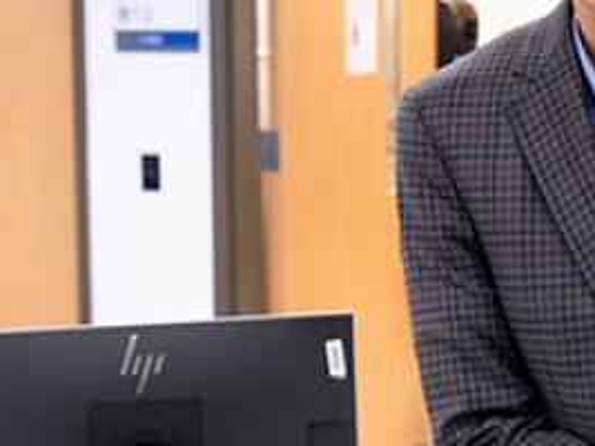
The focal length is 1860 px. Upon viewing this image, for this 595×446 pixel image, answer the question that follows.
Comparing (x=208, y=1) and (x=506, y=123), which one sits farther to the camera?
(x=208, y=1)

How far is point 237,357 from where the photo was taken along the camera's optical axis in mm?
2095

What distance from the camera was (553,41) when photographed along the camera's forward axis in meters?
1.57

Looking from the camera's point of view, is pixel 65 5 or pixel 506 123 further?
pixel 65 5

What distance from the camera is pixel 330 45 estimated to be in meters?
5.48

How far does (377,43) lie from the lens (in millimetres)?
5720

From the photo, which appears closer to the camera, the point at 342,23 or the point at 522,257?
the point at 522,257

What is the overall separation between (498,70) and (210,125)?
3595 millimetres

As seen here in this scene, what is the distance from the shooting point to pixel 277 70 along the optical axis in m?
5.25

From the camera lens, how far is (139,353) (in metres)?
2.07

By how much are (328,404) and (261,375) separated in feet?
0.30

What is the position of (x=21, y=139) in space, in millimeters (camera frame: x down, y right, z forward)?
(-243, -802, 5464)

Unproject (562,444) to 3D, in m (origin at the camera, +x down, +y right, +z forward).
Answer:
(0.17, 0.21, 1.44)

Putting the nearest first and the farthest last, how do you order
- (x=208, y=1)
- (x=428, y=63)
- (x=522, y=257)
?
(x=522, y=257) → (x=208, y=1) → (x=428, y=63)

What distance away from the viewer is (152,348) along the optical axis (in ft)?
6.82

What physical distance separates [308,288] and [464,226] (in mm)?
3952

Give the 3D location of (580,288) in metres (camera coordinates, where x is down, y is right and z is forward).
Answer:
(0.05, 0.22, 1.47)

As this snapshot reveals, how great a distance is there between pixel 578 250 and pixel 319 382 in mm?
701

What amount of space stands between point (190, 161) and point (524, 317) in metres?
3.73

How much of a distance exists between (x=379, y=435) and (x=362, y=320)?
37cm

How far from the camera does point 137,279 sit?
5291mm

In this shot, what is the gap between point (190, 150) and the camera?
17.0 feet

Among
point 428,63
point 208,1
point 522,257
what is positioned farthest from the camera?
point 428,63
